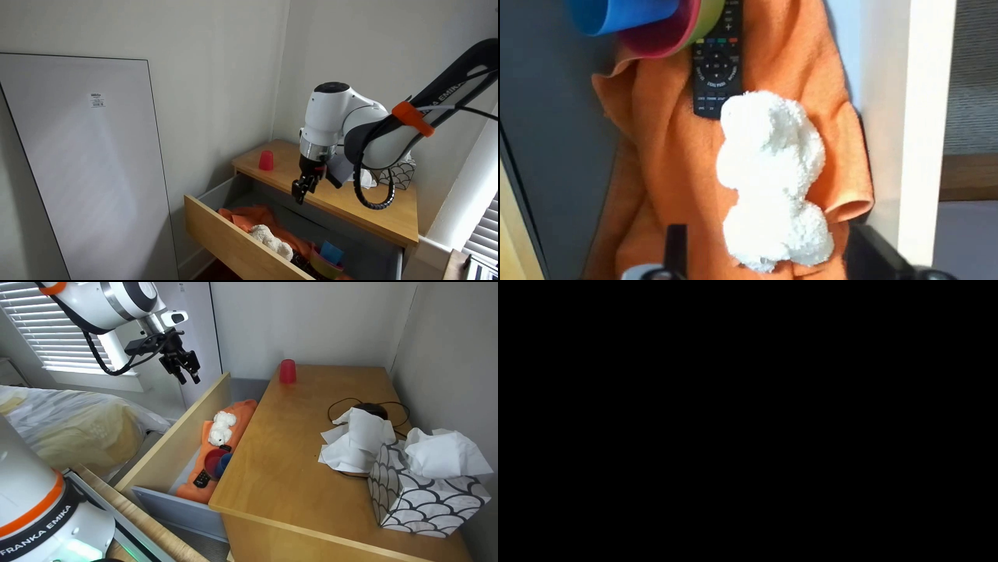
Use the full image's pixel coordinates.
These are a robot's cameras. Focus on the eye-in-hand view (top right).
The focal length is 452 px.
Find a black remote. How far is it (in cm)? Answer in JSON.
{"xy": [717, 71], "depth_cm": 41.6}
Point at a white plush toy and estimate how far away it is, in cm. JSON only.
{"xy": [773, 182], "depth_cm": 39.3}
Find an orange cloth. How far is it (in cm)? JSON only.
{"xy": [680, 182], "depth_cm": 46.1}
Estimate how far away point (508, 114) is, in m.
0.384
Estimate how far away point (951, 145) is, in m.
1.111
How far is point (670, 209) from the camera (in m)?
0.454
